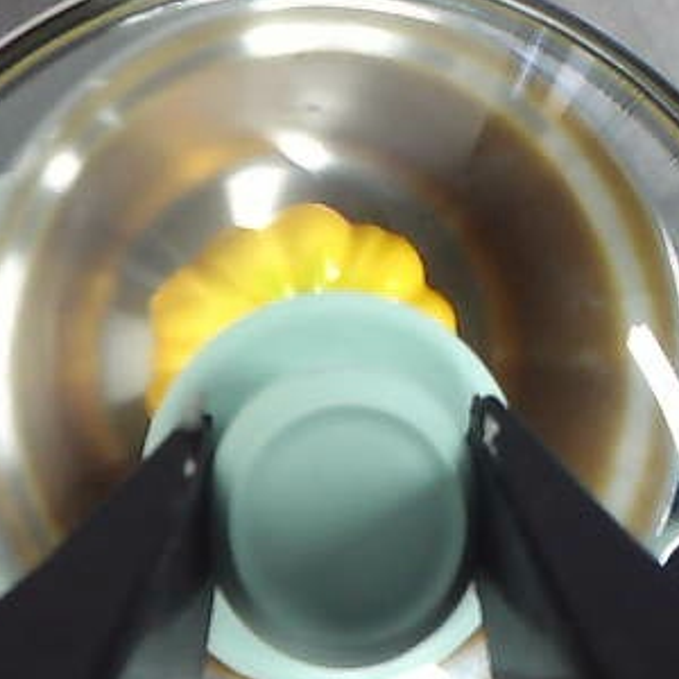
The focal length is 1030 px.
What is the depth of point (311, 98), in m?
0.172
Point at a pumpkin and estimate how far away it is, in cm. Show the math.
Location: (281, 270)
Endpoints: (150, 327), (420, 258)
Apparent size = √((420 - 150)² + (327 - 258)²) = 279 px
True size ≈ 5.0 cm
Distance = focal length × true size / apparent size = 1030 × 5.0 / 279 = 18.5 cm
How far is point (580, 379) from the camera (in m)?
0.172
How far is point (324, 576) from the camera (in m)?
0.104
